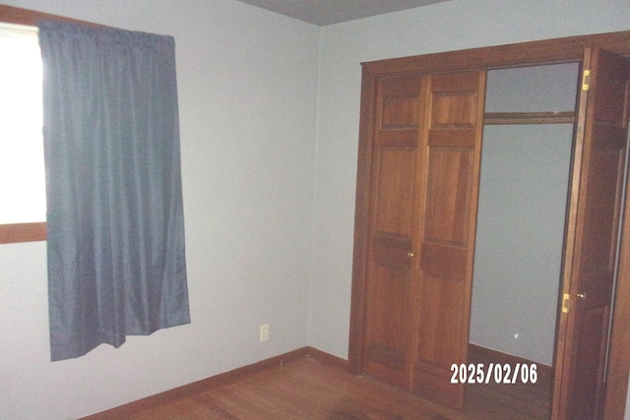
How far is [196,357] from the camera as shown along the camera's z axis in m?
3.23

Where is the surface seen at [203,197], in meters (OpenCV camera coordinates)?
(-0.71, -0.08, 3.15)

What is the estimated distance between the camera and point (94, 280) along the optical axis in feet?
8.54

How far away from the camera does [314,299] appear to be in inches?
154

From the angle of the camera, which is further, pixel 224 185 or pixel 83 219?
pixel 224 185

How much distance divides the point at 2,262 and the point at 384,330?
92.9 inches

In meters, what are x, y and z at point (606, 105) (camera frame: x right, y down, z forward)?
(1.47, -0.52, 2.48)

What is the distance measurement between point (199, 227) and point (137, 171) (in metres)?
0.59

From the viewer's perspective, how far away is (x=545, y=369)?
145 inches

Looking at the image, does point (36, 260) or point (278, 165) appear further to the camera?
point (278, 165)

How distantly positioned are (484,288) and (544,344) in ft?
1.95

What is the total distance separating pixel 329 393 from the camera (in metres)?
3.33

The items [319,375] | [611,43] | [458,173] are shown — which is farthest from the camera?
[319,375]

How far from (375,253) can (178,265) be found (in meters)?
1.36

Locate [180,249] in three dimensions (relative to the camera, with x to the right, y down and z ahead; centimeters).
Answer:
(-81, 24, 298)

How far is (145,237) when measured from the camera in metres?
2.79

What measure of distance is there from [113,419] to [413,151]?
8.01 ft

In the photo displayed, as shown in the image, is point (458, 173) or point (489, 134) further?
point (489, 134)

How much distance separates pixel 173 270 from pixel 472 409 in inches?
81.8

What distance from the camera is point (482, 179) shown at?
3992mm

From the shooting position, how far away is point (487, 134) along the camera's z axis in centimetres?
394

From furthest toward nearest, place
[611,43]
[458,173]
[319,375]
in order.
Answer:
[319,375] > [458,173] > [611,43]

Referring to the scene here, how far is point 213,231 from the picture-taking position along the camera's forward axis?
10.6 ft
